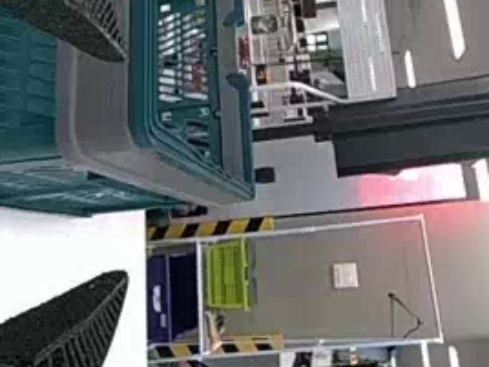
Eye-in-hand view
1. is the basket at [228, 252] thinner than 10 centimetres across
no
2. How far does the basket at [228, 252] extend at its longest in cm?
close to 30 centimetres
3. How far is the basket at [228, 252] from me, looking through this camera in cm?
Depth: 193 centimetres.
